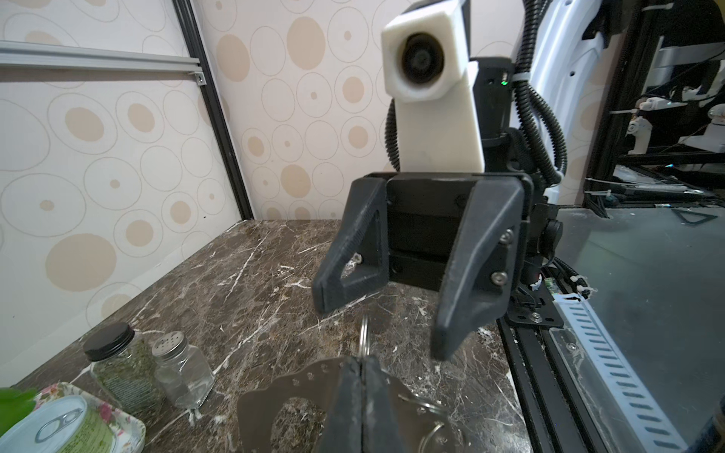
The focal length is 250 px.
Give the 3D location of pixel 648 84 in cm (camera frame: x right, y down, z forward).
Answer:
(57.7, -26.6, 50.4)

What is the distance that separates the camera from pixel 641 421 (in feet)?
0.836

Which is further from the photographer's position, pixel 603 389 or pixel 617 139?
pixel 617 139

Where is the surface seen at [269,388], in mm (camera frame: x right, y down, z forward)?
(-115, 193, 322)

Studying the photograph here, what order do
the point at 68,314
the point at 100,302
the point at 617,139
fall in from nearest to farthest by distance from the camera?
the point at 68,314
the point at 100,302
the point at 617,139

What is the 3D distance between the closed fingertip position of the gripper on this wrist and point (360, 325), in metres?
0.322

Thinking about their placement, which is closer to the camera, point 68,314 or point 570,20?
point 570,20

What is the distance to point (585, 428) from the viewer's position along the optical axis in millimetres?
256

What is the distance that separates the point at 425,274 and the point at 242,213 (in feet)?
2.830

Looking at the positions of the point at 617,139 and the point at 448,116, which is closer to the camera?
the point at 448,116

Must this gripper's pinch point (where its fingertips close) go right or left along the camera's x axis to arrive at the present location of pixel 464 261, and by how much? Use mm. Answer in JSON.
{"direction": "right", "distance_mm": 39}

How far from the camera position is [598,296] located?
0.394 meters

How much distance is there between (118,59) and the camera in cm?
52.2

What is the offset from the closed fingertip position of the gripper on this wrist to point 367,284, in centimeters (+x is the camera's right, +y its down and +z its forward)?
(0.5, -2.1, 4.8)

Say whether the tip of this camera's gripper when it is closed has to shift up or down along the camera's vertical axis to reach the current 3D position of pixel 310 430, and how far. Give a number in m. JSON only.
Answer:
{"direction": "down", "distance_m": 0.162}

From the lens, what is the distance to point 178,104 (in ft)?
2.213

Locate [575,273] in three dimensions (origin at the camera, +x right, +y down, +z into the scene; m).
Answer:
(0.371, 0.076, 0.435)

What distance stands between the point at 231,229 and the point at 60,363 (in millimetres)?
435

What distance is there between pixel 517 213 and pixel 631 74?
0.669 m

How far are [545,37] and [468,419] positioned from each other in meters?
0.381

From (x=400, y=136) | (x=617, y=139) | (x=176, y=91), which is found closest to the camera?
(x=400, y=136)

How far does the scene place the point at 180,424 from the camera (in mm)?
304

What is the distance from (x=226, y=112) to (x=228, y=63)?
5.01 inches

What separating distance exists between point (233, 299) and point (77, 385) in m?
0.225

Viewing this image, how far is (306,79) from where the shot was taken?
682mm

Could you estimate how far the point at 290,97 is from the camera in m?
0.713

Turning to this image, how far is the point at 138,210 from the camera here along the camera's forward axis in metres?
0.586
